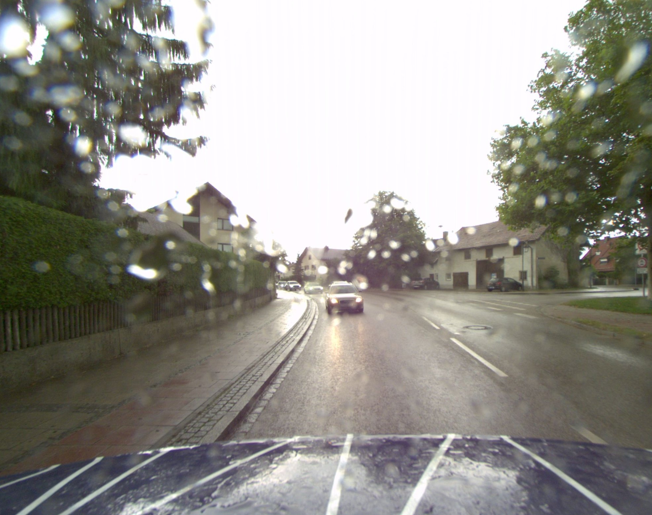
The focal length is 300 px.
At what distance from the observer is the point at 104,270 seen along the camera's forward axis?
5826mm

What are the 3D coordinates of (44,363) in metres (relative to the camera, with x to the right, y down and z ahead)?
(-4.08, 1.56, 4.63)

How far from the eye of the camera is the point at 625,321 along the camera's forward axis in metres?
8.66

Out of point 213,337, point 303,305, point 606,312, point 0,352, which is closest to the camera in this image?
point 0,352

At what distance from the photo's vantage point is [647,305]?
11.7 m

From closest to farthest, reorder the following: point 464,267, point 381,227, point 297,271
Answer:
point 464,267, point 381,227, point 297,271

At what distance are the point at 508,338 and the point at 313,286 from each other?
3185 cm

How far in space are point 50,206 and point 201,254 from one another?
369 centimetres

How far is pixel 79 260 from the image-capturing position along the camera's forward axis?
211 inches

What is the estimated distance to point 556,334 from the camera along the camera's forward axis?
24.4ft

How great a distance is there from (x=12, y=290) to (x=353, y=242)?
46583 mm

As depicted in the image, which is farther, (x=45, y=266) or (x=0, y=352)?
(x=45, y=266)

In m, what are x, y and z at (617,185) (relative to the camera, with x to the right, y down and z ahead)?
(10.28, -2.53, 9.99)

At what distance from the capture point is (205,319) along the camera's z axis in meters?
9.78

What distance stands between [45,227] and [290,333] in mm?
5889

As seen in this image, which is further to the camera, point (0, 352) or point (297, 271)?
point (297, 271)

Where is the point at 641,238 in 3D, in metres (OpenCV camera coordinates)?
(15.15, -0.91, 13.28)

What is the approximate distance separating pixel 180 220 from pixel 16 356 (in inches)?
1242

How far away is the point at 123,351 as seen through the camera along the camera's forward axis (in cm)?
614

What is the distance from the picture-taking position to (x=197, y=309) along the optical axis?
372 inches

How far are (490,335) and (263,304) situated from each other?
13858 millimetres

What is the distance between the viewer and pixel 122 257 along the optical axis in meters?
6.30

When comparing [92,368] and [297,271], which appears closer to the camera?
[92,368]
